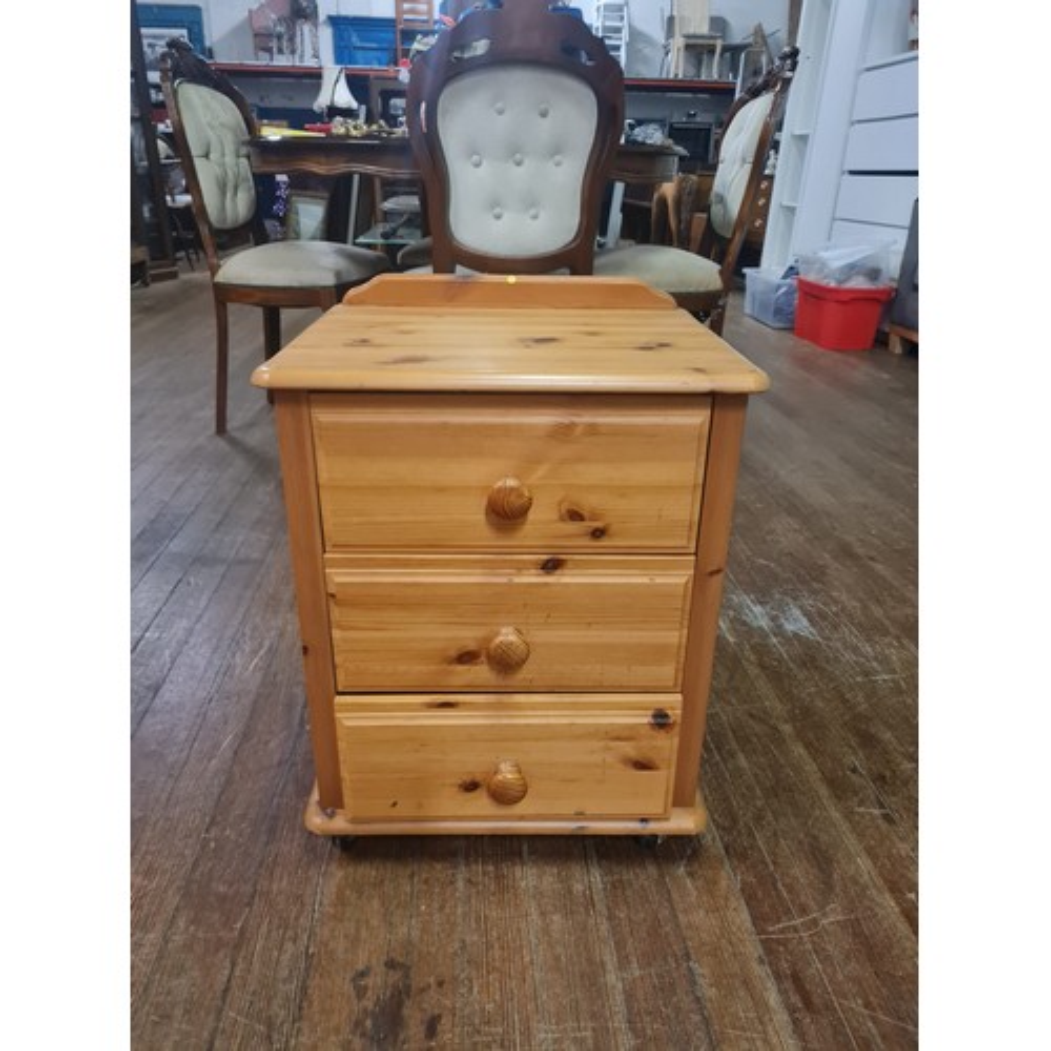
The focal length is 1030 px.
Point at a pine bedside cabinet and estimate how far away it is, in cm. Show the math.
Position in the image: (509, 551)
Opposite edges: (505, 833), (509, 278)
Apparent size = √((509 - 505)² + (833 - 278)²) = 555 px
Real size ≈ 54.6 cm
Depth = focal length · real size / apparent size = 1030 · 54.6 / 555 = 101.3 cm
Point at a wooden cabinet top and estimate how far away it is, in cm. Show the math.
Position in the image: (509, 341)
Opposite edges: (265, 362), (766, 379)
Apparent size = √((766 - 265)² + (379 - 362)²) = 501 px
Real size ≈ 49.5 cm
Depth = focal length · real size / apparent size = 1030 · 49.5 / 501 = 101.8 cm
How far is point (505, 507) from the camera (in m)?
0.978
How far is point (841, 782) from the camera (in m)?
1.183
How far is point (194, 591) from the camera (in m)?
1.430
